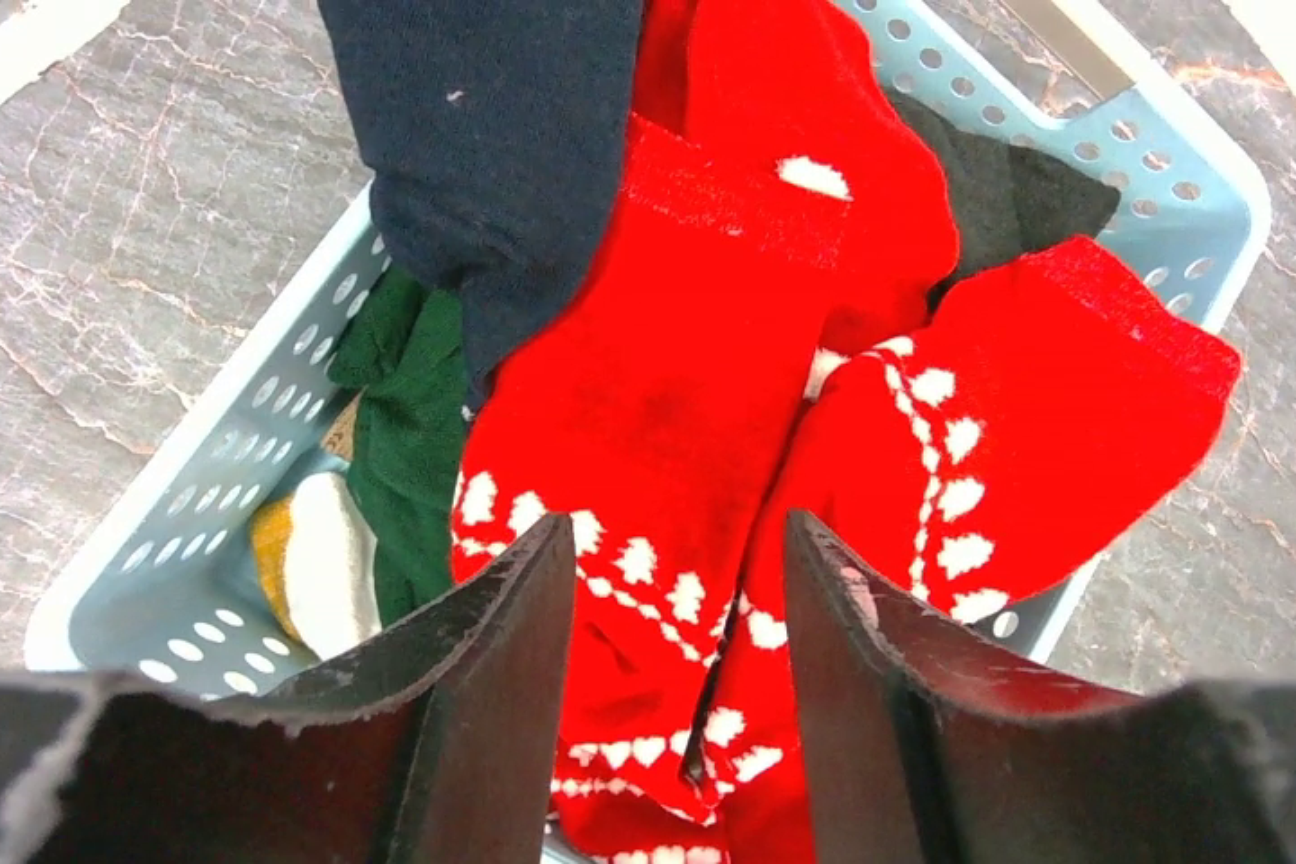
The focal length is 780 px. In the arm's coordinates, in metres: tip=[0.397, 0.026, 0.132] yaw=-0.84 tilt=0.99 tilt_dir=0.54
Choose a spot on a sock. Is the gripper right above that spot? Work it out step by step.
Sock: at (996, 440)
Spot straight below the gripper: (634, 525)
Offset right in the image ≈ 0.092 m
Offset up in the image ≈ 0.021 m
Image right, in the arm's axes = (cos(yaw), sin(yaw)) = (cos(-0.84), sin(-0.84)) = (0.667, -0.745)
Image up, in the arm's axes = (-sin(yaw), cos(yaw)) = (0.745, 0.667)
Move = offset right × image right + offset up × image up = 0.092 × (0.667, -0.745) + 0.021 × (0.745, 0.667) = (0.077, -0.055) m
New position = tip + move = (0.397, 0.026) + (0.077, -0.055) = (0.474, -0.029) m
Distance to move = √(0.077² + (-0.055)²) = 0.095 m
Lined up (within 0.02 m)? 0.095 ≥ 0.02, so no
